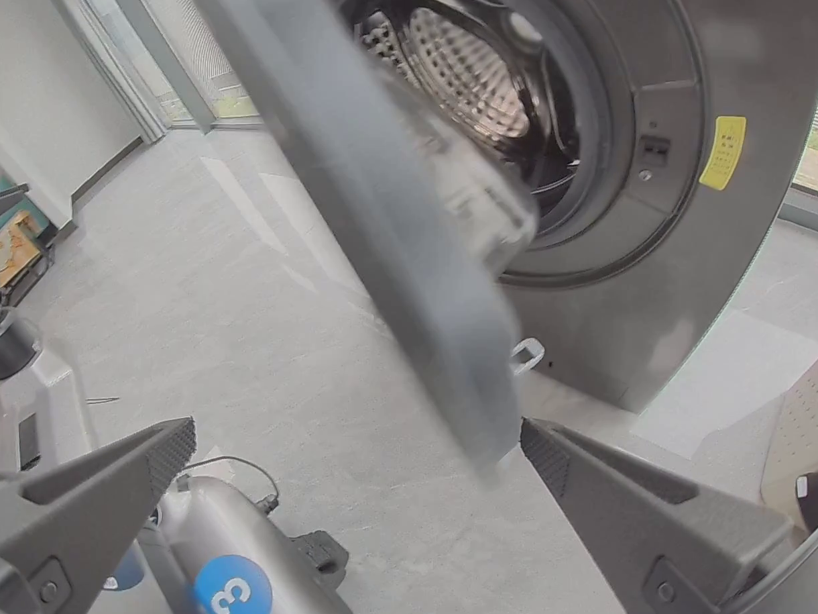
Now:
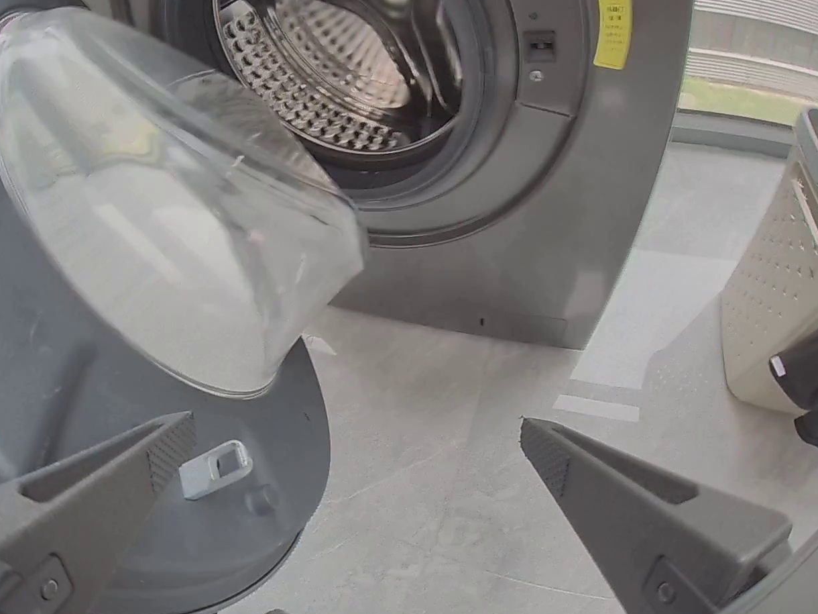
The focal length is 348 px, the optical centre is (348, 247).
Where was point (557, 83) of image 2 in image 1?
[663, 185]
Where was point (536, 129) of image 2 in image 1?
[636, 219]
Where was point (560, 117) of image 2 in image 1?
[660, 214]
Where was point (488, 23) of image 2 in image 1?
[610, 120]
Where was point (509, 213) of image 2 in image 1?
[596, 281]
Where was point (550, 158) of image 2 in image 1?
[643, 246]
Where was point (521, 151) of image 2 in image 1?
[618, 233]
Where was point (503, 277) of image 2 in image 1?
[579, 332]
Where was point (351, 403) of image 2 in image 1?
[412, 406]
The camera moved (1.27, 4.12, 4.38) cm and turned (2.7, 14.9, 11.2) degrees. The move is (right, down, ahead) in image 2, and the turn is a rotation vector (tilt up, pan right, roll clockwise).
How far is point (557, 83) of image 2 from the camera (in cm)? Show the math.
Same point in image 1: (663, 185)
Lens distortion: too large to triangulate
Estimated depth ≈ 20.4 cm
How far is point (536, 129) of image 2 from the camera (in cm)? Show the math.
Same point in image 1: (636, 219)
Lens distortion: too large to triangulate
Estimated depth ≈ 23.9 cm
